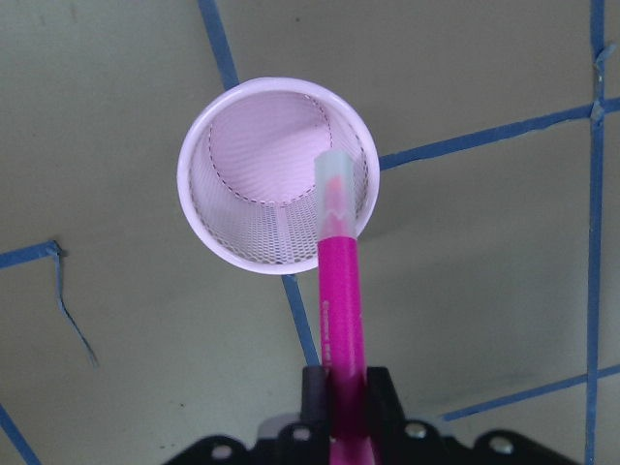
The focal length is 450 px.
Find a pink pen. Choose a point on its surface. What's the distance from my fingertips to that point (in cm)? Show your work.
Where the fingertips would meet: pixel (345, 394), depth ≈ 16.0 cm
Pink pen: pixel (339, 270), depth ≈ 16.3 cm
Ahead = object depth − fingertip depth = 16.3 − 16.0 = 0.3 cm
Right of the fingertips ≈ -0.2 cm
Down from the fingertips ≈ -4.4 cm
Distance = √(ahead² + right² + down²) = √(0.3² + (-0.2)² + (-4.4)²) = 4.4 cm
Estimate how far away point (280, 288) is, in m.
0.332
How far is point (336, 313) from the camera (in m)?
0.157
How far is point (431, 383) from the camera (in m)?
0.385
